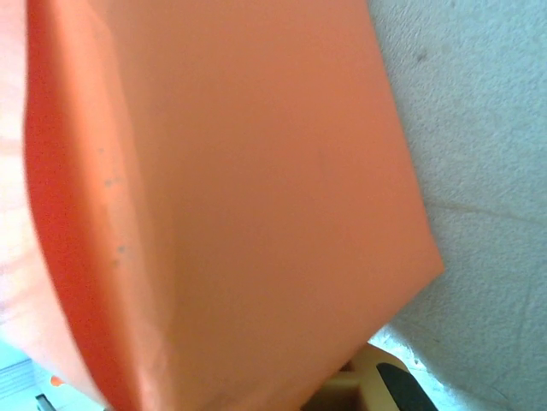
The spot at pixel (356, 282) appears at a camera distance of 6.3 centimetres.
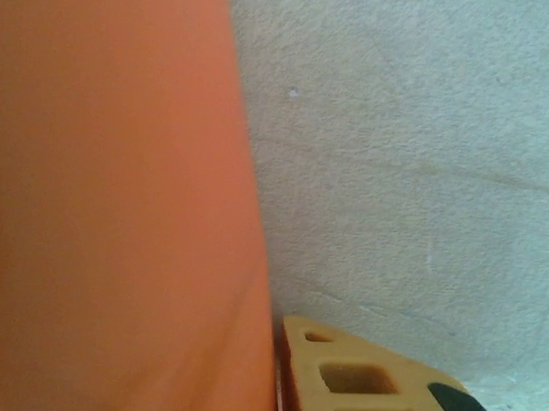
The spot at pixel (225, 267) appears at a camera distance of 6.9 centimetres.
